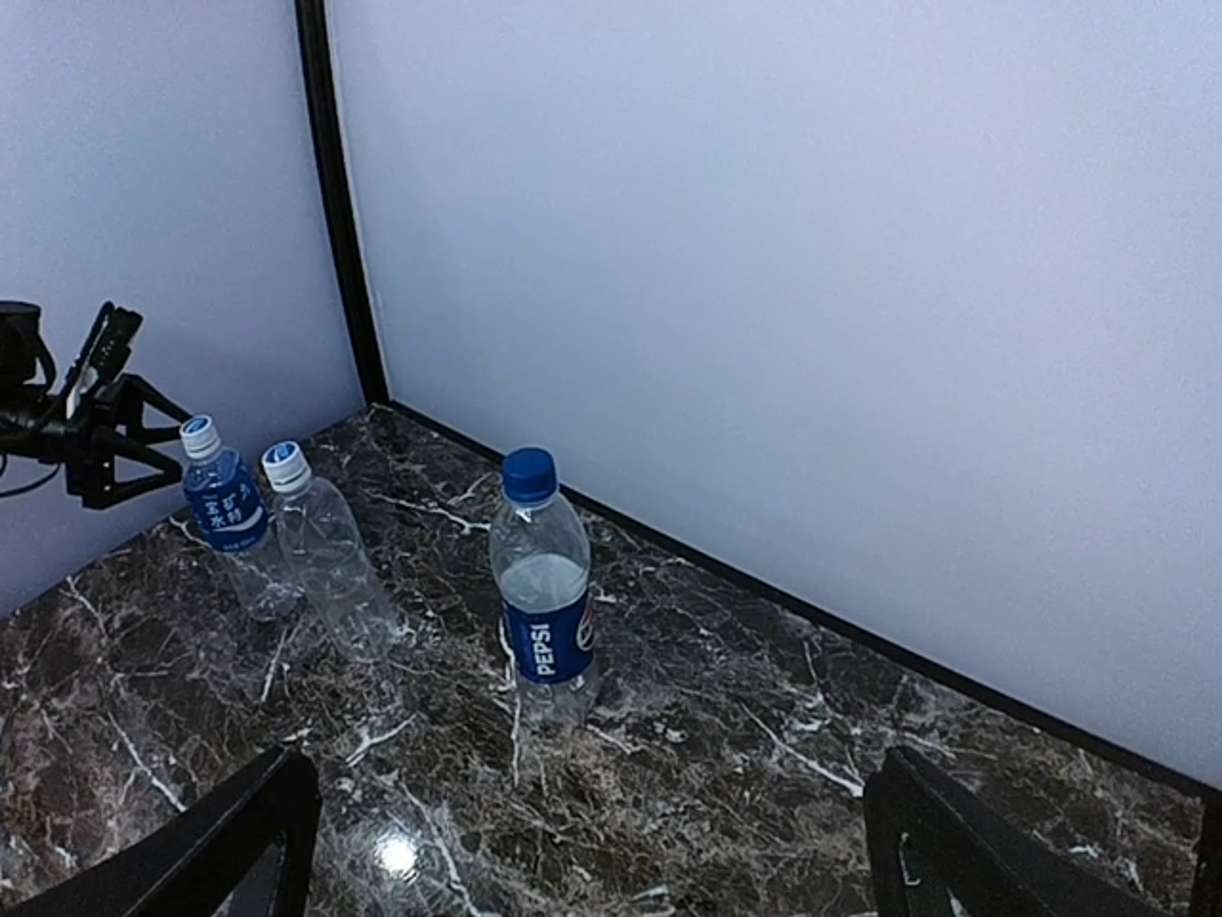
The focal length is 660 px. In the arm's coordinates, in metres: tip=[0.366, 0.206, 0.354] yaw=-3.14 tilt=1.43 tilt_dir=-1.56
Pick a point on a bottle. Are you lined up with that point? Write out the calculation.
Bottle: pixel (537, 545)
Where the gripper would land if lowered straight down: below the picture
Error right in the picture ≈ -0.039 m
Error up in the picture ≈ 0.236 m
Picture right, in the arm's axes = (cos(yaw), sin(yaw)) = (cos(-3.14), sin(-3.14)) = (-1.000, -0.002)
Picture up, in the arm's axes = (-sin(yaw), cos(yaw)) = (0.002, -1.000)
Move = error right · picture right + error up · picture up = -0.039 · (-1.000, -0.002) + 0.236 · (0.002, -1.000) = (0.039, -0.236) m
Target = tip + move = (0.366, 0.206) + (0.039, -0.236) = (0.405, -0.030) m
Length of the move = √(0.039² + (-0.236)²) = 0.239 m
Lined up (within 0.02 m)? 0.239 ≥ 0.02, so no
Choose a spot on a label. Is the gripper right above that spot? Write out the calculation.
Label: pixel (554, 640)
Where the gripper would land if lowered straight down: below the picture
Error right in the picture ≈ -0.034 m
Error up in the picture ≈ 0.230 m
Picture right, in the arm's axes = (cos(yaw), sin(yaw)) = (cos(-3.14), sin(-3.14)) = (-1.000, -0.002)
Picture up, in the arm's axes = (-sin(yaw), cos(yaw)) = (0.002, -1.000)
Move = error right · picture right + error up · picture up = -0.034 · (-1.000, -0.002) + 0.230 · (0.002, -1.000) = (0.034, -0.230) m
Target = tip + move = (0.366, 0.206) + (0.034, -0.230) = (0.400, -0.024) m
Length of the move = √(0.034² + (-0.230)²) = 0.232 m
Lined up (within 0.02 m)? 0.232 ≥ 0.02, so no
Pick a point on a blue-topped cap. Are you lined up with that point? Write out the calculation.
Blue-topped cap: pixel (527, 469)
Where the gripper would land if lowered straight down: below the picture
Error right in the picture ≈ -0.041 m
Error up in the picture ≈ 0.248 m
Picture right, in the arm's axes = (cos(yaw), sin(yaw)) = (cos(-3.14), sin(-3.14)) = (-1.000, -0.002)
Picture up, in the arm's axes = (-sin(yaw), cos(yaw)) = (0.002, -1.000)
Move = error right · picture right + error up · picture up = -0.041 · (-1.000, -0.002) + 0.248 · (0.002, -1.000) = (0.041, -0.248) m
Target = tip + move = (0.366, 0.206) + (0.041, -0.248) = (0.407, -0.042) m
Length of the move = √(0.041² + (-0.248)²) = 0.251 m
Lined up (within 0.02 m)? 0.251 ≥ 0.02, so no
